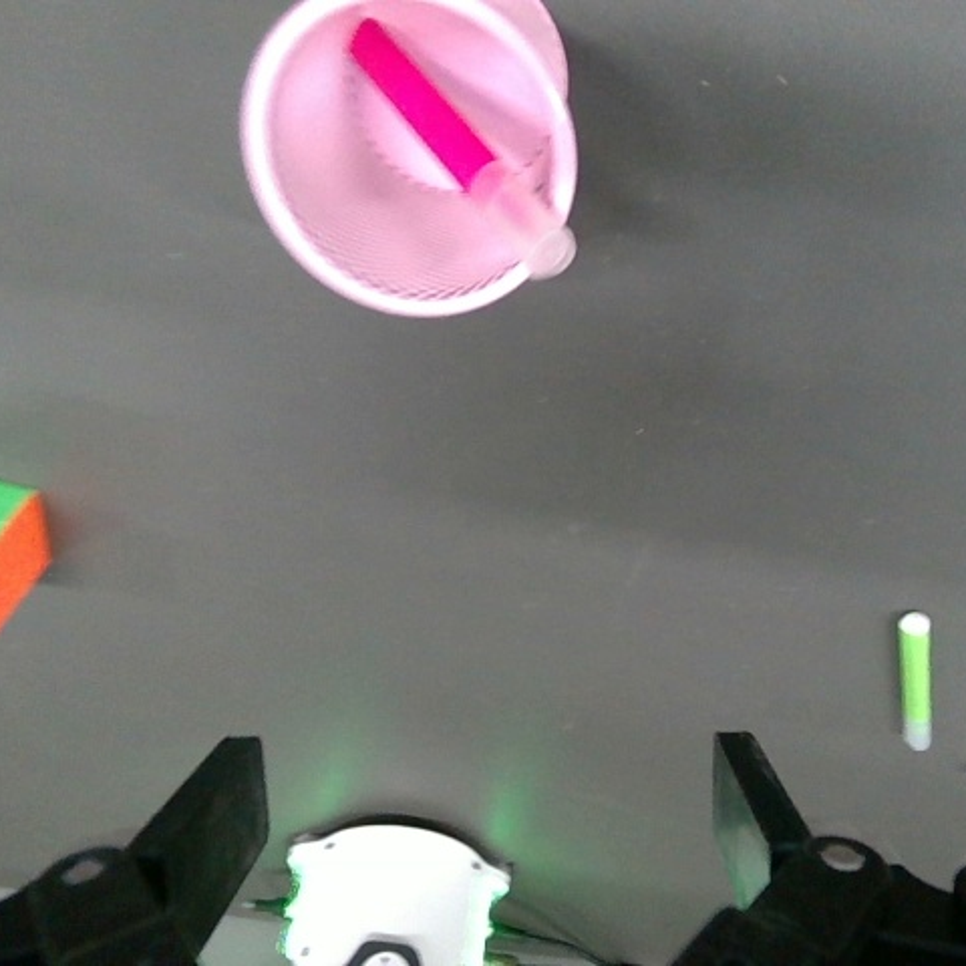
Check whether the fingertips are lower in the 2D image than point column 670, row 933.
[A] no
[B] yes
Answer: A
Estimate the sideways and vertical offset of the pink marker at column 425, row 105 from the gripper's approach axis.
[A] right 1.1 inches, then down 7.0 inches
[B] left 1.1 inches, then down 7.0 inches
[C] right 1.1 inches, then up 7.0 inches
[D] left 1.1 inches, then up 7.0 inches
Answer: D
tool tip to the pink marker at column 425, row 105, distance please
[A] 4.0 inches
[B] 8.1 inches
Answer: B
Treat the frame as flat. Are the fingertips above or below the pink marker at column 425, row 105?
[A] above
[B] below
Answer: B
